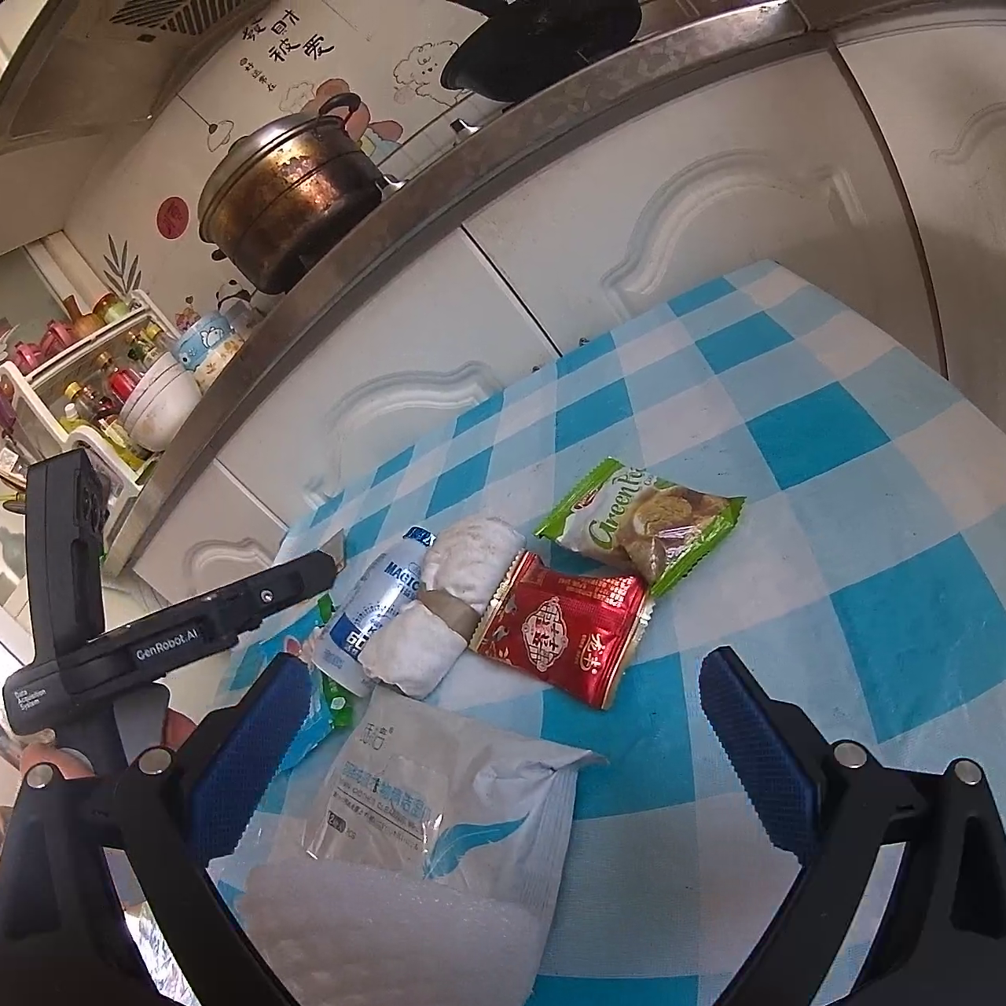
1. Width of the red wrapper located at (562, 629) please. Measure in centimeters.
4.5 cm
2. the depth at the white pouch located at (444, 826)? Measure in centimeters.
13.9 cm
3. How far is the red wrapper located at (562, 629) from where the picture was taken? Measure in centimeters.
17.9 cm
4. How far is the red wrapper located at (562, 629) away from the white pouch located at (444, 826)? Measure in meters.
0.085 m
